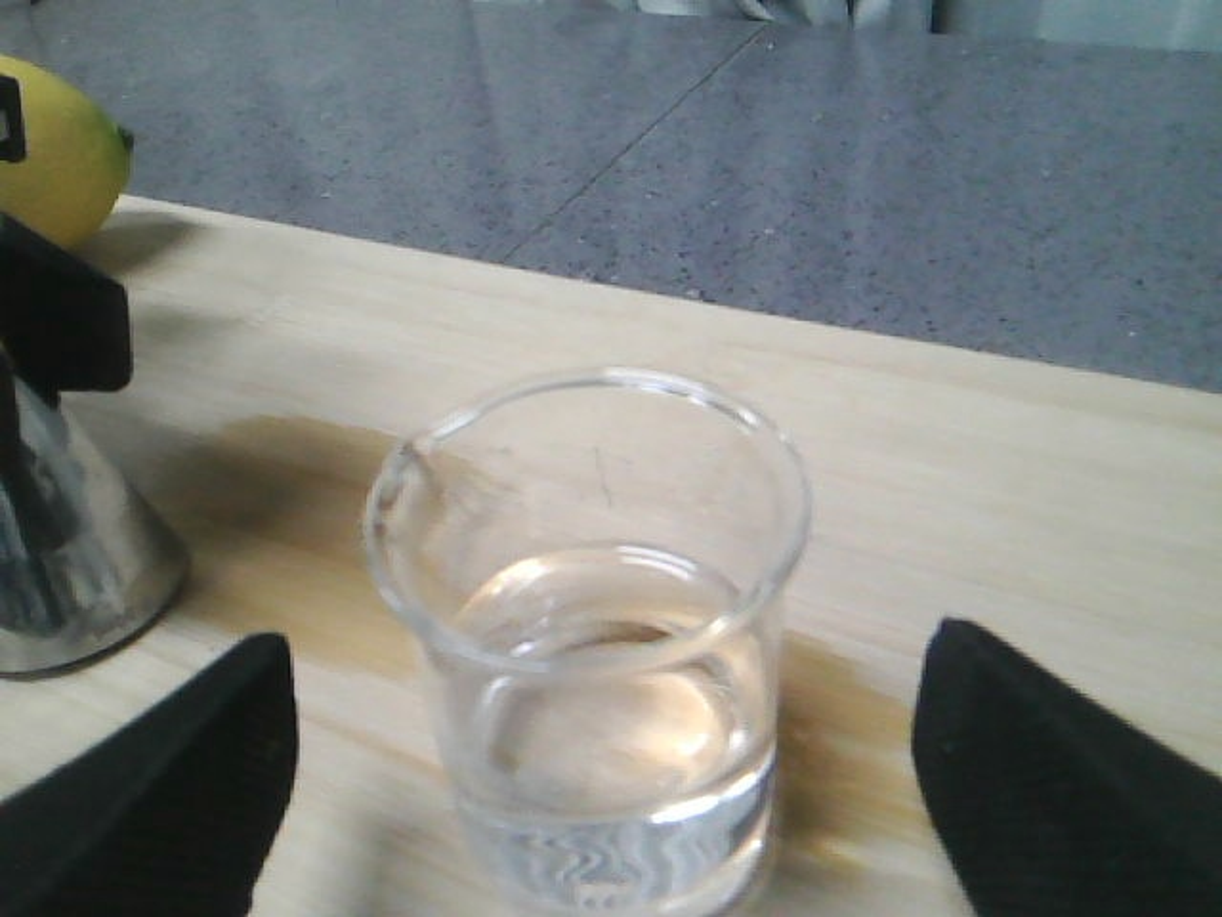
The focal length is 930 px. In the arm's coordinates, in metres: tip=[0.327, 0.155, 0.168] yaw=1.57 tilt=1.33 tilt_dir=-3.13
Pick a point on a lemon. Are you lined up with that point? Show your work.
Lemon: pixel (62, 190)
Going straight down, the gripper lands at: (623, 692)
Gap right in the picture: about -0.152 m
Gap up in the picture: about 0.183 m
Picture right, in the arm's axes = (cos(yaw), sin(yaw)) = (cos(1.57), sin(1.57)) = (0.001, 1.000)
Picture up, in the arm's axes = (-sin(yaw), cos(yaw)) = (-1.000, 0.001)
Move = gap right * picture right + gap up * picture up = -0.152 * (0.001, 1.000) + 0.183 * (-1.000, 0.001) = (-0.183, -0.152) m
Goal = tip + move = (0.327, 0.155) + (-0.183, -0.152) = (0.144, 0.003) m
Distance to move = sqrt((-0.183)^2 + (-0.152)^2) = 0.238 m
Lined up (within 0.02 m)? 0.238 >= 0.02, so no
